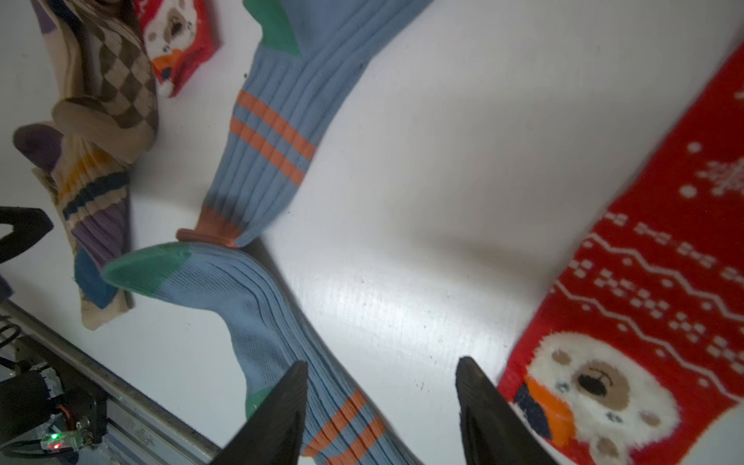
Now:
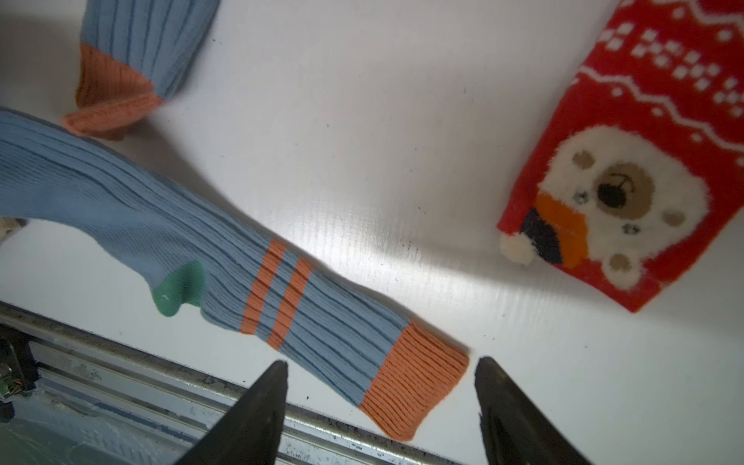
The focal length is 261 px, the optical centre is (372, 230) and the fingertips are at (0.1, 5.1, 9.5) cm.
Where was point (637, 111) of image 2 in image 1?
[605, 324]
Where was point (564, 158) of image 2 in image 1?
[546, 353]
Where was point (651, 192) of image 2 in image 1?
[628, 391]
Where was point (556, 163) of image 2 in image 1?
[540, 355]
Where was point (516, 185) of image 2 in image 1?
[510, 360]
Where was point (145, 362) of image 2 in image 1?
[192, 438]
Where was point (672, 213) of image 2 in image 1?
[647, 414]
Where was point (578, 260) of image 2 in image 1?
[566, 439]
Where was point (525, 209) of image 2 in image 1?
[518, 382]
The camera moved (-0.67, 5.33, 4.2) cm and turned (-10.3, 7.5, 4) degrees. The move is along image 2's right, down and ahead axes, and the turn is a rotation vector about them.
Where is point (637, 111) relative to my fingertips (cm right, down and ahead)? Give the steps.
In image 1: (605, 324)
Lens distortion: small, but non-square pixels can throw off triangulation
Estimated depth: about 9.8 cm
Right of the camera: about 10.0 cm
Down from the camera: about -4.2 cm
From the fingertips = (right, down, depth) - fingertips = (10.0, -4.2, 9.8) - (0.1, 5.1, 9.5) = (9.9, -9.3, 0.3) cm
Is that point where the fingertips would close? no
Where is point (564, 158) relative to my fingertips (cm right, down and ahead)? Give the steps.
In image 1: (546, 353)
Lens distortion: small, but non-square pixels can throw off triangulation
Estimated depth: about 10.6 cm
Right of the camera: about 7.8 cm
Down from the camera: about -2.7 cm
From the fingertips = (right, down, depth) - fingertips = (7.8, -2.7, 10.6) - (0.1, 5.1, 9.5) = (7.7, -7.8, 1.1) cm
Is that point where the fingertips would close? no
